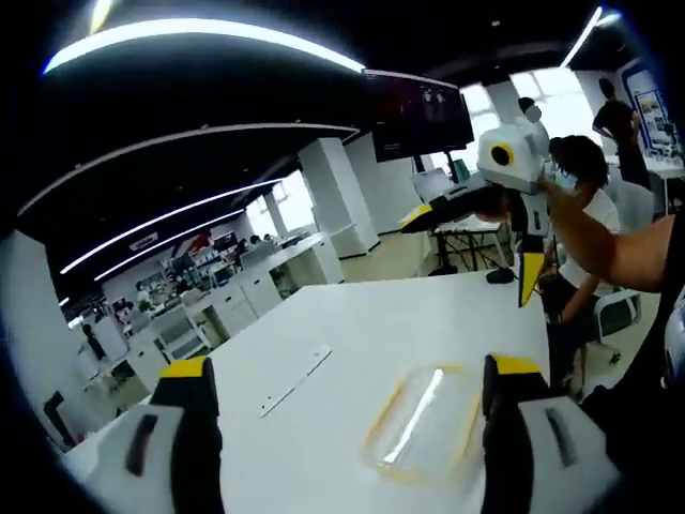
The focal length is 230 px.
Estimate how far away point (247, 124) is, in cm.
253.1
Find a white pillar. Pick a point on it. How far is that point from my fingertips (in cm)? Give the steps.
Where the fingertips would meet: at (343, 342), depth ≈ 12.4 cm
White pillar: at (340, 211), depth ≈ 442.0 cm
Ahead = object depth − fingertip depth = 442.0 − 12.4 = 429.6 cm
Right of the fingertips ≈ -14.1 cm
Down from the fingertips ≈ -93.0 cm
Total distance = √(ahead² + right² + down²) = √(429.6² + (-14.1)² + (-93.0)²) = 439.8 cm
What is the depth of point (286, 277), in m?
3.720
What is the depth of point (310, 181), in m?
4.554
